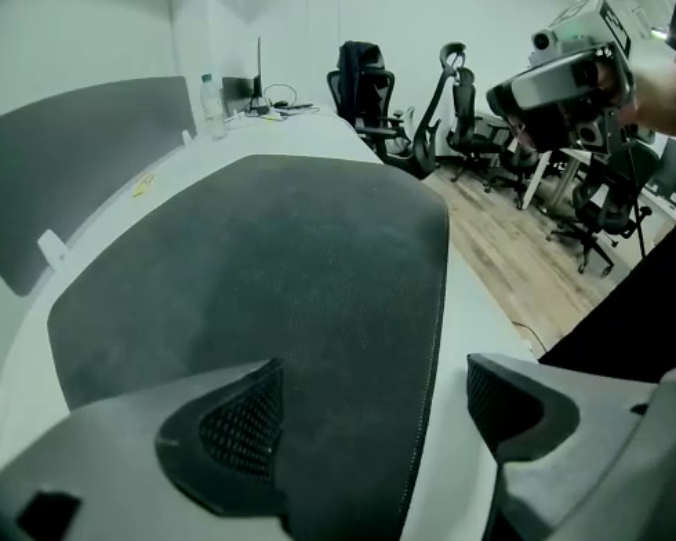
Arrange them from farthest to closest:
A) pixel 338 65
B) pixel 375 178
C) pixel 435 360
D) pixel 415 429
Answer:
pixel 338 65 > pixel 375 178 > pixel 435 360 > pixel 415 429

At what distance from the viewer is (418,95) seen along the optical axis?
168.4 cm

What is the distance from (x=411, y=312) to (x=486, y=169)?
3.00m

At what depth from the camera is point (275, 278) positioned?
0.16m

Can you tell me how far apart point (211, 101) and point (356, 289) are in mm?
785

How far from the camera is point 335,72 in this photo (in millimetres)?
1172

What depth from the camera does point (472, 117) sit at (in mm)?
1445

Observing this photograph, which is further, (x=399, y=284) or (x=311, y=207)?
(x=311, y=207)

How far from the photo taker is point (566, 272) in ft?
3.21

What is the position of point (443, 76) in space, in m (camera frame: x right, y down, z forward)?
(0.483, -0.978, 0.714)

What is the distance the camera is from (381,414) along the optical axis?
9.0 centimetres

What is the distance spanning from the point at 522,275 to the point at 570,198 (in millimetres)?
1348

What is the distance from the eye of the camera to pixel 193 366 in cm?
11.6

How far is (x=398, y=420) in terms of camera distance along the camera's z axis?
88mm

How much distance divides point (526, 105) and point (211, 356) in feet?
0.89

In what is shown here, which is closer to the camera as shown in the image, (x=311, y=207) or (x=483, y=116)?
(x=311, y=207)

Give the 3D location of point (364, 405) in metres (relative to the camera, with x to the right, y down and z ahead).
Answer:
(0.012, 0.071, 0.100)

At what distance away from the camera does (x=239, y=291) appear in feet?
0.47

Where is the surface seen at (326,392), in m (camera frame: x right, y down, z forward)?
(-0.008, 0.069, 0.112)

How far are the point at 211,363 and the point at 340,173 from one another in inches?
10.83

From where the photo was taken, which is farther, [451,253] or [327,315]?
[451,253]

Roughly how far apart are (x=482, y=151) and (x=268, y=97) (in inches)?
87.85

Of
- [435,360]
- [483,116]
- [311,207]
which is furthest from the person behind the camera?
[483,116]
